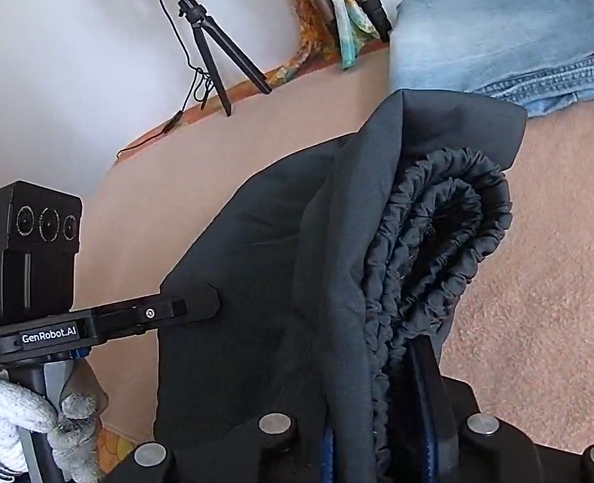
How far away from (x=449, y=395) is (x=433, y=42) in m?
0.40

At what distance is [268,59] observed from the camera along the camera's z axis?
67.0cm

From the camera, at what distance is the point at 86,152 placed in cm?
100.4

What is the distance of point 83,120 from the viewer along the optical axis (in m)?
0.92

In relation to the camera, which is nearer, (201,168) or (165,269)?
(165,269)

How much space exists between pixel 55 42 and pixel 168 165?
48.9 centimetres

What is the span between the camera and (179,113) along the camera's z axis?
2.655 ft

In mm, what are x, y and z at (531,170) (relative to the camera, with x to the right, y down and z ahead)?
(173, -55, 264)

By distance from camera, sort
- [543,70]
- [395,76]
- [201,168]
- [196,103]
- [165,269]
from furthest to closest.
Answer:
[196,103], [201,168], [165,269], [395,76], [543,70]

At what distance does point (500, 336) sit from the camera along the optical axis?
0.21 meters

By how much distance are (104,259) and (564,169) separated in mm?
601

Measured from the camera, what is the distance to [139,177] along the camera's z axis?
2.359 ft

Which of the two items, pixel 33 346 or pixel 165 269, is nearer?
pixel 33 346

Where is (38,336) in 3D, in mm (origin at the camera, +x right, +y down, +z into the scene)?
(-125, 43, 160)

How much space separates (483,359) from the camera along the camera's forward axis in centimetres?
20.5

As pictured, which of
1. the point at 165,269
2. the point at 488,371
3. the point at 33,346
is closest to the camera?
the point at 33,346

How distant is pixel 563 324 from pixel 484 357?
1.96 inches

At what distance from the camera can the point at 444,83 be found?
0.33 m

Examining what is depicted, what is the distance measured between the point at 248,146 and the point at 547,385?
0.45 metres

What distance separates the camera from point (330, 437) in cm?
7.6

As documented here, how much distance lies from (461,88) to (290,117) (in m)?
0.26

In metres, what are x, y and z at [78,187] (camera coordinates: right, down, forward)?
(-0.691, -0.164, 1.132)

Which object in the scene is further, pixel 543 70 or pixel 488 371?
pixel 543 70
